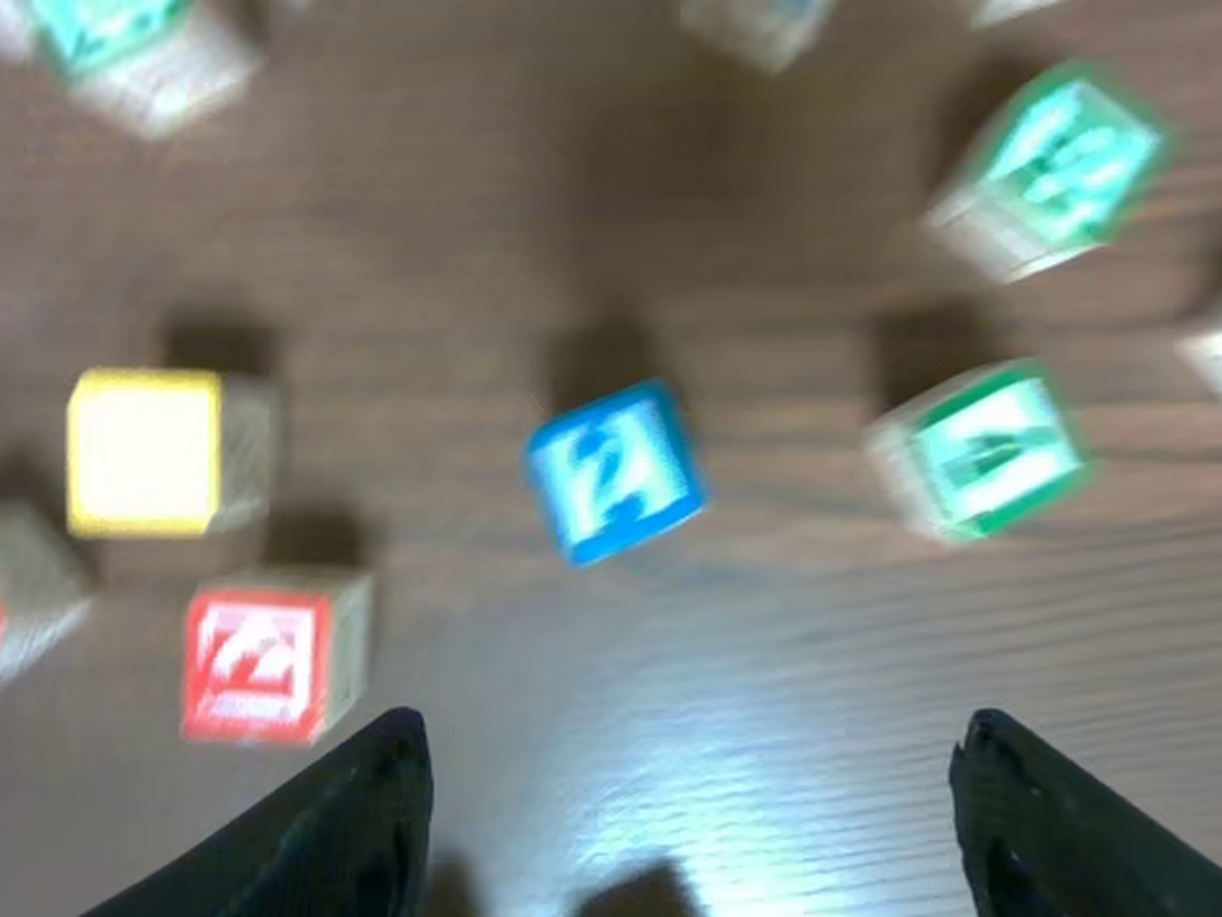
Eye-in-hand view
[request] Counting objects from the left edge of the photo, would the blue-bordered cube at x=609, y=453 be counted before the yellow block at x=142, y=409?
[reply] no
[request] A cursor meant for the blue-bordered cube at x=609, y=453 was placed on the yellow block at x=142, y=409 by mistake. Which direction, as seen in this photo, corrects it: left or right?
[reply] right
